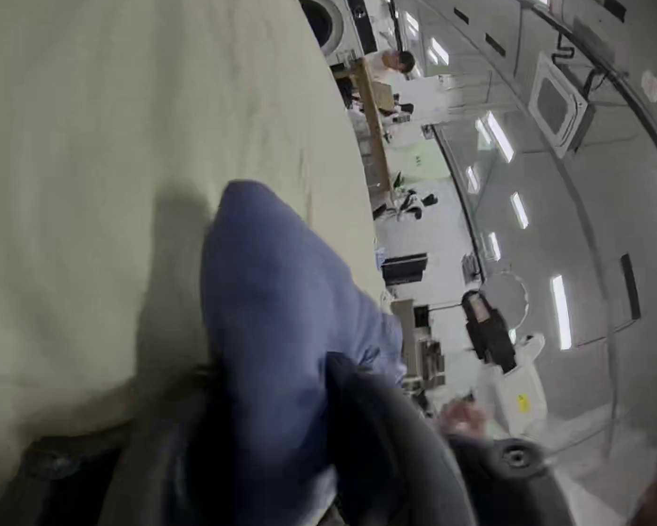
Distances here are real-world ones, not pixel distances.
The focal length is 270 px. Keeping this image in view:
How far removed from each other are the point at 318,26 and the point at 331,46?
13.9 cm

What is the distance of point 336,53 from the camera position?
1.182 metres

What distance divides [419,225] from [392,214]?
2.632m

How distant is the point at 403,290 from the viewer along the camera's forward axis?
275.12 inches

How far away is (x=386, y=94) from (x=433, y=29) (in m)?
7.950

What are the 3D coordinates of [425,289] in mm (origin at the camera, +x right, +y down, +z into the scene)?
(2579, 723, 6921)

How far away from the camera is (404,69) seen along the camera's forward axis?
1.897 m

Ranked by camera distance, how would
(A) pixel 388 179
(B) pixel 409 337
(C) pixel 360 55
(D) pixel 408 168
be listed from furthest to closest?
(D) pixel 408 168 > (B) pixel 409 337 > (A) pixel 388 179 > (C) pixel 360 55

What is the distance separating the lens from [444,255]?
6.895m

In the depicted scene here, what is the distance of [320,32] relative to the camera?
106.6cm

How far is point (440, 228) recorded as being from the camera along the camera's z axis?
6.903m

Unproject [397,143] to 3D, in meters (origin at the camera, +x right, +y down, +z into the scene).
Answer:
(1.875, -3.017, 6.371)

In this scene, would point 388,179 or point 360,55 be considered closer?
point 360,55

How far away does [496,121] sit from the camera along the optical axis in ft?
14.967

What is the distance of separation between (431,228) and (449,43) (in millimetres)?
5694

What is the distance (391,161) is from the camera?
17.514ft

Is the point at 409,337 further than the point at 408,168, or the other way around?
the point at 408,168

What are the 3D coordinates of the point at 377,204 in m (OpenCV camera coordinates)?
(0.869, -1.016, 4.617)

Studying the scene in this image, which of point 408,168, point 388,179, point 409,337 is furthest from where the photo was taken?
point 408,168

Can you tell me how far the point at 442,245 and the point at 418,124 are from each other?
3.305 metres

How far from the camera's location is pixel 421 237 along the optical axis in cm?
674.4

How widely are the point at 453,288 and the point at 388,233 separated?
2.389 meters
